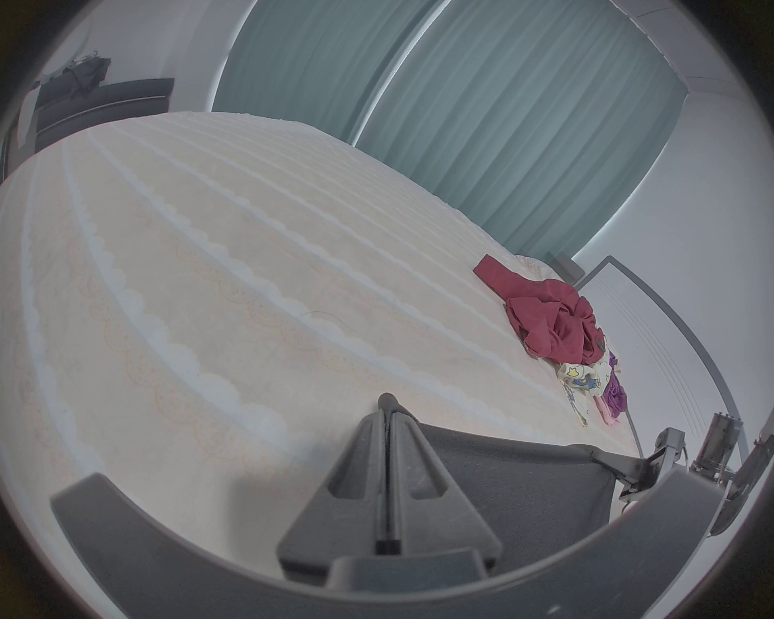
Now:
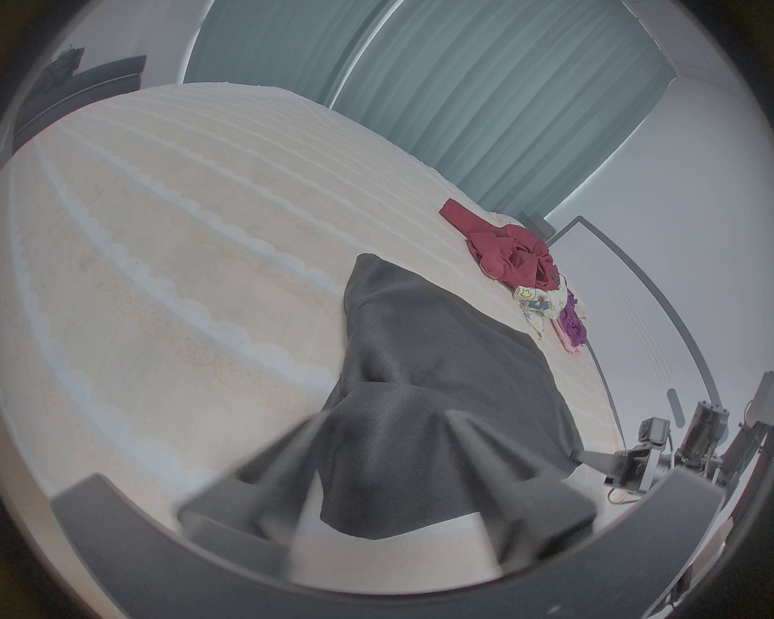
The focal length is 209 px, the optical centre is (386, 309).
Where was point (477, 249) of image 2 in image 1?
[520, 321]
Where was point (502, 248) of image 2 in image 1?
[548, 318]
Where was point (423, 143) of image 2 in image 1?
[446, 183]
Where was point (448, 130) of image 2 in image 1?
[472, 169]
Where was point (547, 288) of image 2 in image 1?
[593, 360]
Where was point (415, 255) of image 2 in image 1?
[453, 356]
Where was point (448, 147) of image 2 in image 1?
[473, 187]
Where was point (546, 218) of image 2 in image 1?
[573, 258]
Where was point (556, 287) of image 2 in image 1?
[602, 355]
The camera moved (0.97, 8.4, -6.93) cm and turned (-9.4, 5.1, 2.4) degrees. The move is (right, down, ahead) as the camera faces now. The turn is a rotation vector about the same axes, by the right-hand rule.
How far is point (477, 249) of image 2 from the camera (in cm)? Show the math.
Same point in image 1: (520, 321)
Lens distortion: too large to triangulate
Depth by eye ≈ 40.7 cm
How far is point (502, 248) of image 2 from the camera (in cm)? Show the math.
Same point in image 1: (548, 318)
Lens distortion: too large to triangulate
Depth by eye ≈ 43.1 cm
